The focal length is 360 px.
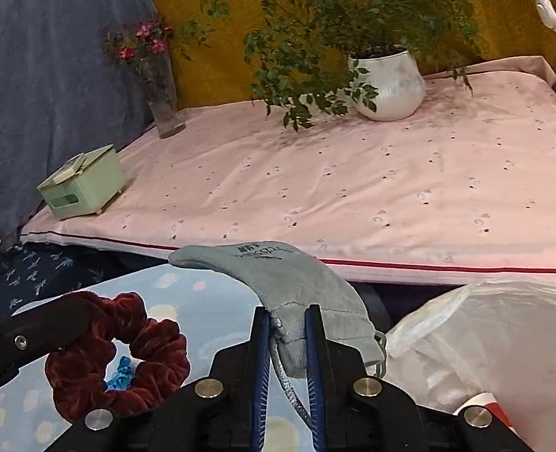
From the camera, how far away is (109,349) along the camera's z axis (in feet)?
0.470

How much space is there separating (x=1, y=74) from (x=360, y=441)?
4.011 feet

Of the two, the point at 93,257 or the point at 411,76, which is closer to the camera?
the point at 411,76

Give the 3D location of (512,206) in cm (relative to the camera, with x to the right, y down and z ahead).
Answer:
(28.6, -2.4, 37.0)

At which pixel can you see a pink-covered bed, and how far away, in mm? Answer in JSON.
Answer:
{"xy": [401, 189], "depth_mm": 476}

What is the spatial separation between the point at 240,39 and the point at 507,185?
87.5 centimetres

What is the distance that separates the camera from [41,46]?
854 millimetres

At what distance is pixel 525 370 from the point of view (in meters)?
0.319

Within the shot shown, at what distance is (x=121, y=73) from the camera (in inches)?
43.78

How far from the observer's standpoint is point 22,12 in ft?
2.497

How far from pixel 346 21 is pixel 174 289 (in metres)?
0.618

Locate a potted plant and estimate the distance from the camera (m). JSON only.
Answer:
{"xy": [384, 85], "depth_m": 0.626}

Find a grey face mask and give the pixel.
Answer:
(286, 282)

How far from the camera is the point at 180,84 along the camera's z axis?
3.912 ft

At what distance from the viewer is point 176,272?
1.748ft

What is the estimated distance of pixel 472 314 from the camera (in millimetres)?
324

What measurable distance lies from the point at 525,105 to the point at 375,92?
1.063 feet

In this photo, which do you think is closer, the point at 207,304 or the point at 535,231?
the point at 535,231

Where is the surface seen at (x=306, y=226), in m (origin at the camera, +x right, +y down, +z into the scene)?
(0.036, 0.000, 0.468)

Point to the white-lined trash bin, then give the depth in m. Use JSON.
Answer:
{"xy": [516, 363], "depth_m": 0.328}
